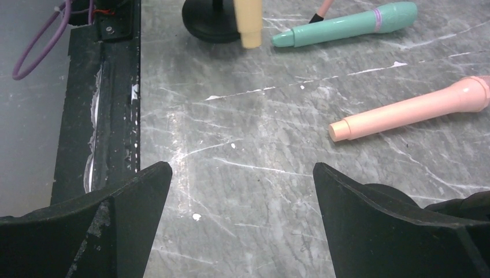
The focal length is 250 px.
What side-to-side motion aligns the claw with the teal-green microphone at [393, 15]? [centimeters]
right 23.3cm
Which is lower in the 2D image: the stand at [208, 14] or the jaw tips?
the jaw tips
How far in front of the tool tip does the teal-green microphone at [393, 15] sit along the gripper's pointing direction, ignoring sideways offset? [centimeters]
about 32.1cm
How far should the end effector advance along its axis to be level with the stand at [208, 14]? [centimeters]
about 31.1cm
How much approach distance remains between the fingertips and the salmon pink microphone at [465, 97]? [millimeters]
about 172mm
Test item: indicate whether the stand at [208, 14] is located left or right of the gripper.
left
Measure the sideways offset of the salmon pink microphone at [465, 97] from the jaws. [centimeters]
right 29.1cm
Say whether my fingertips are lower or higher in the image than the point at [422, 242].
higher
